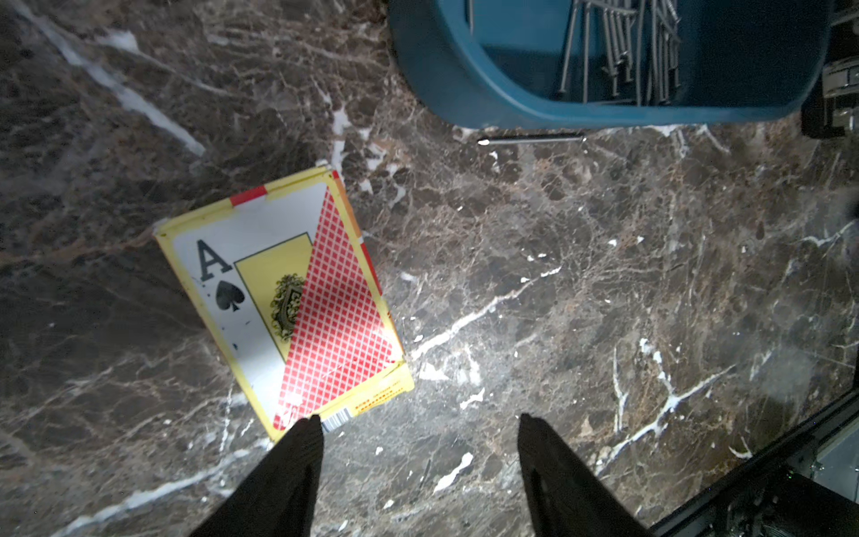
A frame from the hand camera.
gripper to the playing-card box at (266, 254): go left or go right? Left.
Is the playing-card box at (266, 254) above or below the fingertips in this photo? Above.
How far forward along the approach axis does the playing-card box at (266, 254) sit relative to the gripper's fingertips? 1.7 in.
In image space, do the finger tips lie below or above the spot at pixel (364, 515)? Above.
